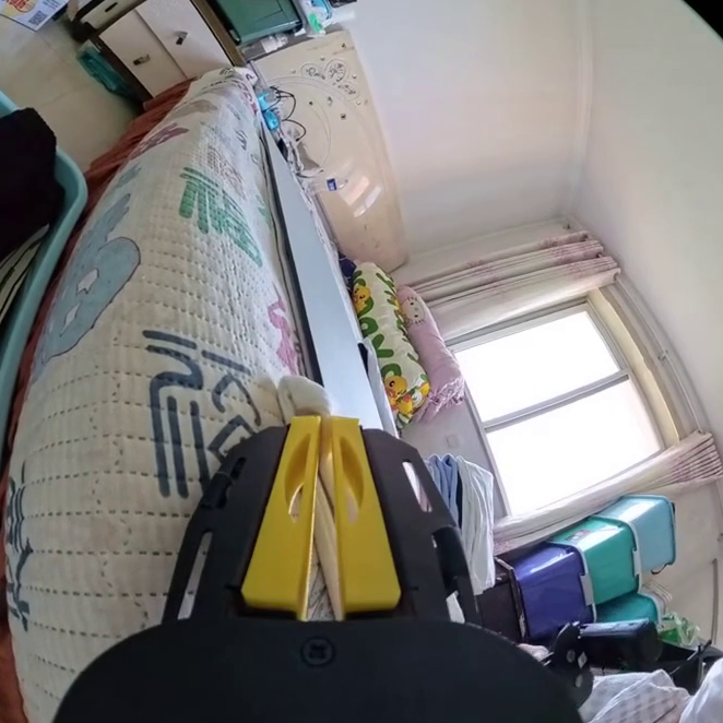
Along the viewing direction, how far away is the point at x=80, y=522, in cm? 6.2 cm
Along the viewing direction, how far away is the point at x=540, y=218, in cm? 266.8 cm
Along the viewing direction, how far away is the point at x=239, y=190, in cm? 31.2 cm
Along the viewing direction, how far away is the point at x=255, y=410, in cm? 14.5 cm
